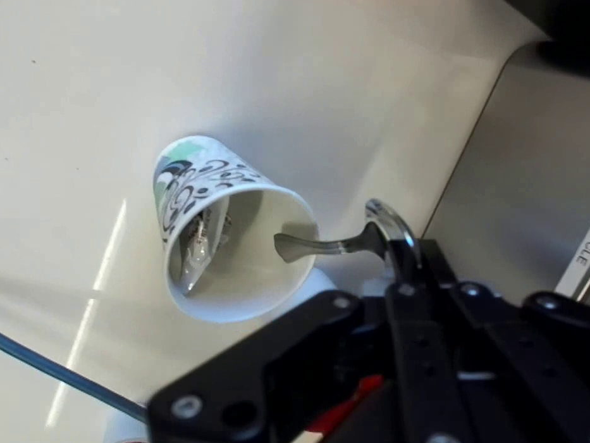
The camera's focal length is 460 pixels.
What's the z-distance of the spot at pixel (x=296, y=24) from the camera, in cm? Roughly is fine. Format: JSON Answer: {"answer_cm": 33}
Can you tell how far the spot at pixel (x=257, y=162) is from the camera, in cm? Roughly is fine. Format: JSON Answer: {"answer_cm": 36}
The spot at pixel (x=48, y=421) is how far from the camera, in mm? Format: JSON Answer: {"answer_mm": 402}
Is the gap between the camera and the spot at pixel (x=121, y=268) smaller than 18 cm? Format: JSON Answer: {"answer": false}
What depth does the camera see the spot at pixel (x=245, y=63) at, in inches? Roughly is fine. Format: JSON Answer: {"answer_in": 13}
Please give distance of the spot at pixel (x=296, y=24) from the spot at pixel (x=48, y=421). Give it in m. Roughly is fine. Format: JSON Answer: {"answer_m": 0.38}
